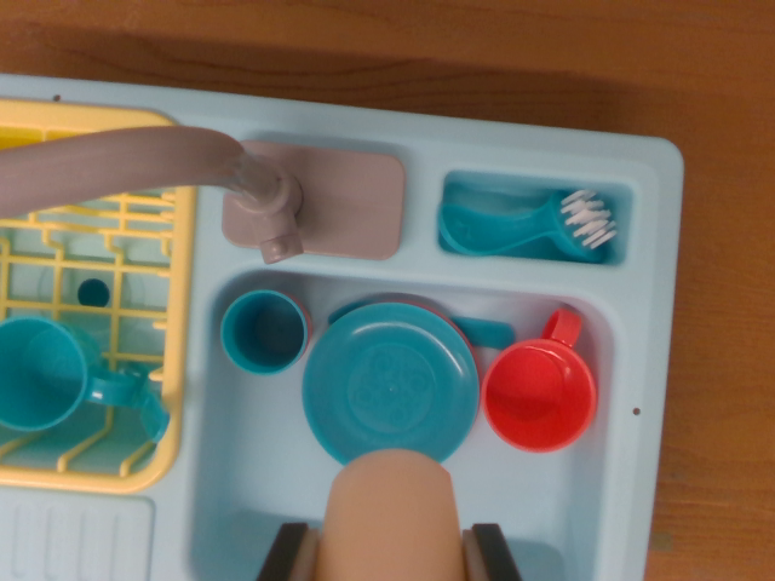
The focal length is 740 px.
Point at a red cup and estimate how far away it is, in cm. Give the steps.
Position in the image: (539, 392)
Endpoints: (494, 430), (582, 362)
Apparent size = sqrt((582 - 494)^2 + (430 - 362)^2) = 111 px
True size: about 4.5 cm
Distance = focal length * true size / apparent size = 740 * 4.5 / 111 = 30.0 cm
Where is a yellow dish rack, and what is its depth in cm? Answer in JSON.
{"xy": [127, 241], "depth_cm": 32.6}
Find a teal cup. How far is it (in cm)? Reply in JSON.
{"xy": [52, 363], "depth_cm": 33.2}
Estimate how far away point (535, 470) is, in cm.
33.5
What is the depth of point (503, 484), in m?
0.336
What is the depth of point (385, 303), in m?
0.317
